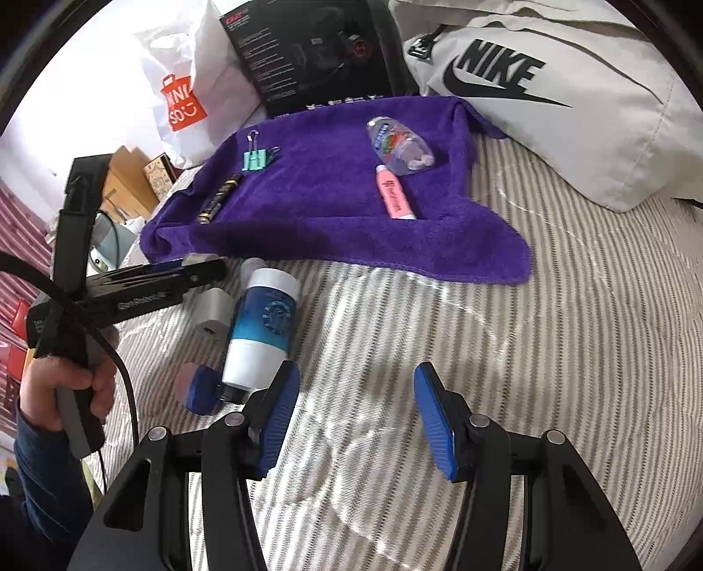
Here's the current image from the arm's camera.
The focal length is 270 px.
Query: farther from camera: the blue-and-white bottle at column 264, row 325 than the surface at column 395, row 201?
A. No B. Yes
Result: A. No
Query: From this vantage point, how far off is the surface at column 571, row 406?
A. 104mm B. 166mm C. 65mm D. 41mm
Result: A. 104mm
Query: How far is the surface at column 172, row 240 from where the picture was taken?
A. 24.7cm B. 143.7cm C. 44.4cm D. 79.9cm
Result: A. 24.7cm
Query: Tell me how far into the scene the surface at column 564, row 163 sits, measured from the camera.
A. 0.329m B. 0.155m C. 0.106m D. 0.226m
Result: B. 0.155m
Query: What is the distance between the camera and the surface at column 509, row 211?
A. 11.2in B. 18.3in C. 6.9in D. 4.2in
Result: C. 6.9in
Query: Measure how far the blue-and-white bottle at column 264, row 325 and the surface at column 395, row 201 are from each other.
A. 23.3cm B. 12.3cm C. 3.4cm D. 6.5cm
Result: B. 12.3cm
